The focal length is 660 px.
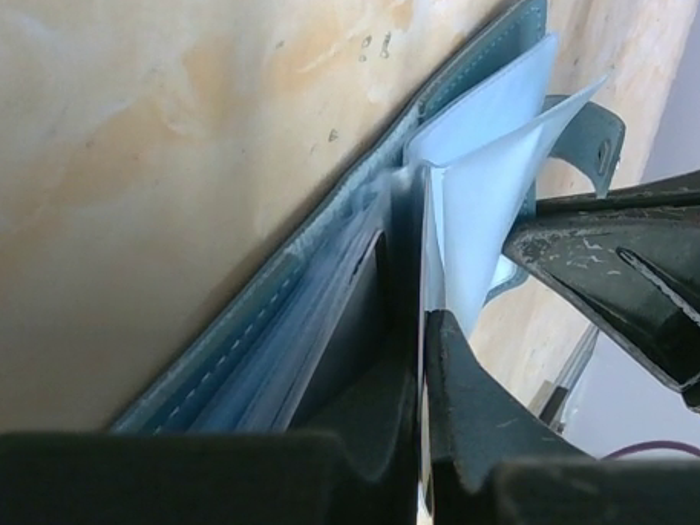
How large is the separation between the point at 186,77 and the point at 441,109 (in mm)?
67

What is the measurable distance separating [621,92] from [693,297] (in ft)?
0.586

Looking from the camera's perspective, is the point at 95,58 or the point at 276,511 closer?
the point at 276,511

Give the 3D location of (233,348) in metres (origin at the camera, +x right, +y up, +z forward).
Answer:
(-0.016, -0.012, 0.095)

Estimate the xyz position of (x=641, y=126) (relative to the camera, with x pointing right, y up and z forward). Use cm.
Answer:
(21.7, 10.1, 46.8)

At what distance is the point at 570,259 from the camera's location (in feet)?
0.661

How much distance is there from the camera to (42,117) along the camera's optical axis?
64mm

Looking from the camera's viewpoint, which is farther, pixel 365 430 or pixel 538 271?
pixel 538 271

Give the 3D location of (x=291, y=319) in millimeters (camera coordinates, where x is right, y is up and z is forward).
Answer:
(-8, -8, 101)

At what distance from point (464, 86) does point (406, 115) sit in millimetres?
23

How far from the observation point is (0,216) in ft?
0.212

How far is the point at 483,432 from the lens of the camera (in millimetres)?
81

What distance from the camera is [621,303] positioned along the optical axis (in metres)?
0.210

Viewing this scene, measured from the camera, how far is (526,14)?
0.508 feet

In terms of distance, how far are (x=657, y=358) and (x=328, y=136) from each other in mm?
158

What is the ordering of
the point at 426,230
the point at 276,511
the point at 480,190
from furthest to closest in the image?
the point at 480,190 > the point at 426,230 > the point at 276,511

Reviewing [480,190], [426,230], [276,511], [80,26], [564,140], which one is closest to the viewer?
[276,511]

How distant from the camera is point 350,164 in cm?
11.7

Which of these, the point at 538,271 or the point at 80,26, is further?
the point at 538,271

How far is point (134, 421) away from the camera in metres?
0.088

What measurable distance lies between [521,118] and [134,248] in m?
0.120

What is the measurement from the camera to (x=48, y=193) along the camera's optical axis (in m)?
0.068

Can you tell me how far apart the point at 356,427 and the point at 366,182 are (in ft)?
0.158
